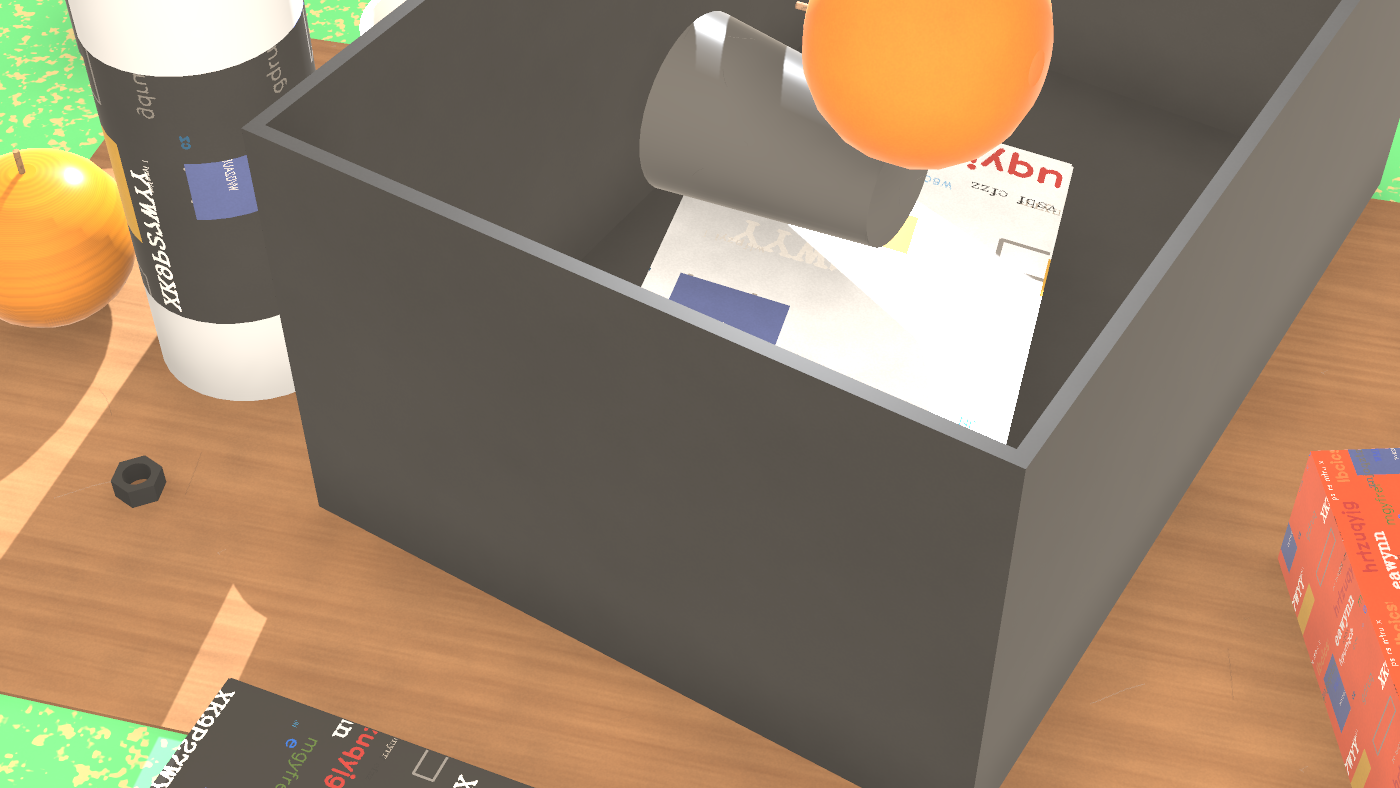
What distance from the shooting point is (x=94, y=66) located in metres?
0.670

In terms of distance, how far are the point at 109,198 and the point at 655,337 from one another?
1.003ft

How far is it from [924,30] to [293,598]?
0.943 feet

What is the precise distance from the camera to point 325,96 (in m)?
0.627

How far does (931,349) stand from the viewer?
28.19 inches

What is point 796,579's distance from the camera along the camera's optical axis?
59.1 cm

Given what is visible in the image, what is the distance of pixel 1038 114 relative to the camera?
0.882 m

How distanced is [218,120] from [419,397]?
0.120m

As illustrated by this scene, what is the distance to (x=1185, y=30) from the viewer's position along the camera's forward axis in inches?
33.59

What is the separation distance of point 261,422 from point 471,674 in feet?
0.480

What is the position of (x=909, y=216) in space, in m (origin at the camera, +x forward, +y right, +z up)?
(0.765, 0.079, 0.067)

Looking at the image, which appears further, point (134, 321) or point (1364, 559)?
point (134, 321)

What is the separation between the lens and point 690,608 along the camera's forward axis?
2.074ft

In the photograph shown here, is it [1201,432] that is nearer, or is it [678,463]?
[678,463]

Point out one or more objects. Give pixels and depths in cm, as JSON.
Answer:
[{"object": "nut", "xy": [135, 473], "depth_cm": 73.3}]

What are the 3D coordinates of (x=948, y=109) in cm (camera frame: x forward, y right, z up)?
(62.7, 7.7, 8.8)

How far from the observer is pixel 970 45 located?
619 mm

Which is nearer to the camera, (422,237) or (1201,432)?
(422,237)
